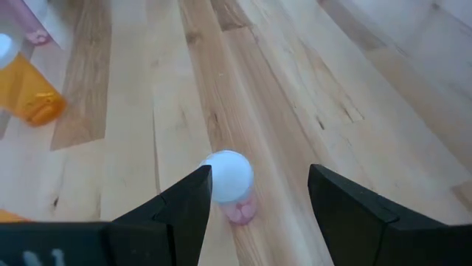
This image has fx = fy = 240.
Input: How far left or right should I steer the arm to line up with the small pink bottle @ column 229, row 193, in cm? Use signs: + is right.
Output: -1.5
